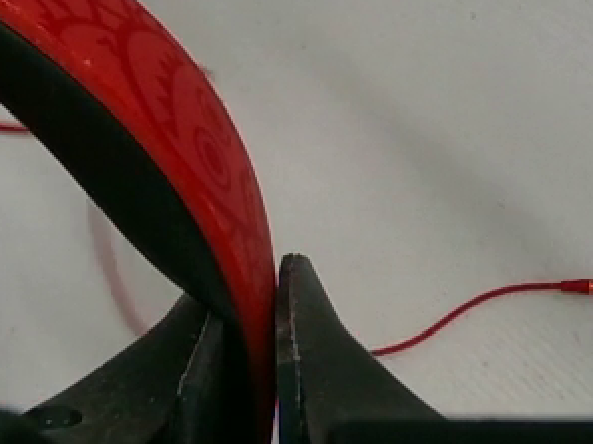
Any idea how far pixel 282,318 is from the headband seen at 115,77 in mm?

47 mm.

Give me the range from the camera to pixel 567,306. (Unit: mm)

367 mm.

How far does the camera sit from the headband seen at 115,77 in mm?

93 mm.

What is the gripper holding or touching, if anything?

A red and black curved band

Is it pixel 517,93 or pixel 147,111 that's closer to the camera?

Pixel 147,111.

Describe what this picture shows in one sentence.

A close-up view of dark gripper jaws closed on a glossy red and black curved band, with a thin red cable lying on a pale surface behind it.

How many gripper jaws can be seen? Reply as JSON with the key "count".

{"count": 2}

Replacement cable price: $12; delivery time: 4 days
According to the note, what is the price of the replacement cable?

The replacement cable costs $12.

